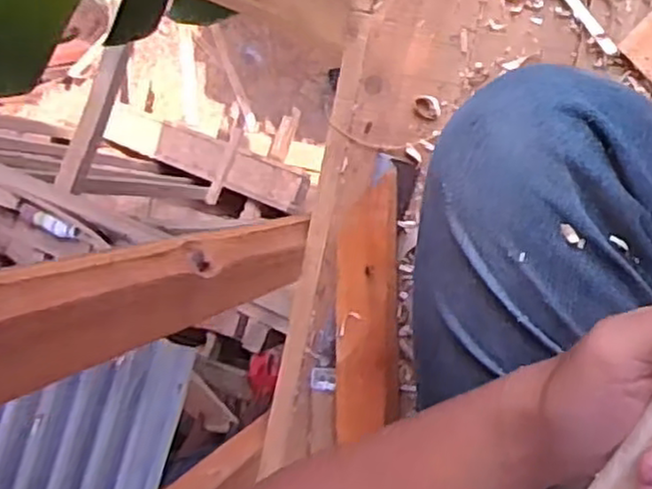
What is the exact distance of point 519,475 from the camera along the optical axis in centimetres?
29.7

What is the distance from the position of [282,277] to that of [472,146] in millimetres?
310

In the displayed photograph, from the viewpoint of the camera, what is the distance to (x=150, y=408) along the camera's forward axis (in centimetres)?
162.7

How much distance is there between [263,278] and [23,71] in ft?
1.27

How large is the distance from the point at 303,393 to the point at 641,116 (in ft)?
1.39

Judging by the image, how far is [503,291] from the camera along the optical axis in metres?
0.33

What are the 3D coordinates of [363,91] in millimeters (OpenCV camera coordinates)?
(35, -127, 591)

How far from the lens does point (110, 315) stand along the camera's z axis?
15.49 inches

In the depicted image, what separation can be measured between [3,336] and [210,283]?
0.535 feet

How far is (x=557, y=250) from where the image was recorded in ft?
1.02

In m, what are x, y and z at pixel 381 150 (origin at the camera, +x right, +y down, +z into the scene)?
(0.050, -0.080, 0.597)

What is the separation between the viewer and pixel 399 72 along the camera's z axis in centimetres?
58.4

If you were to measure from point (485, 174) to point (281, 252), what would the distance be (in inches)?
11.72

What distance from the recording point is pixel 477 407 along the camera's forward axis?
0.987ft

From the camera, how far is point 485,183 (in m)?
0.32

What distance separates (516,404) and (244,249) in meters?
0.29

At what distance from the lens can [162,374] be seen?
1.62 meters

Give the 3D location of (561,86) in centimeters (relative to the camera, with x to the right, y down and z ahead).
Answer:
(10.9, -7.4, 31.2)
